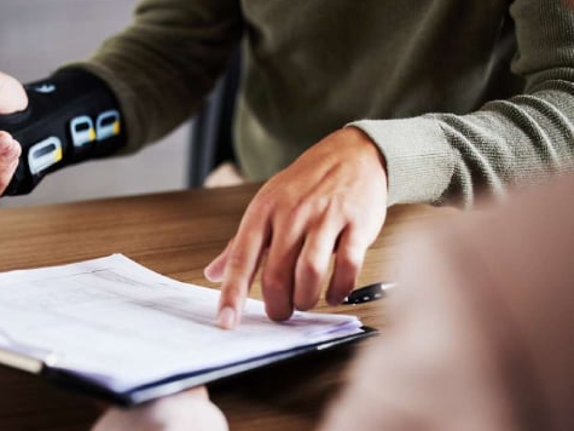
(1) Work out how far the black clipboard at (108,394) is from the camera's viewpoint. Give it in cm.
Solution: 93.2 centimetres.
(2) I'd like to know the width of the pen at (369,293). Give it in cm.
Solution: 1.2 centimetres.
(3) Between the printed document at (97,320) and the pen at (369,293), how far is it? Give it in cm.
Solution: 24.2 centimetres.
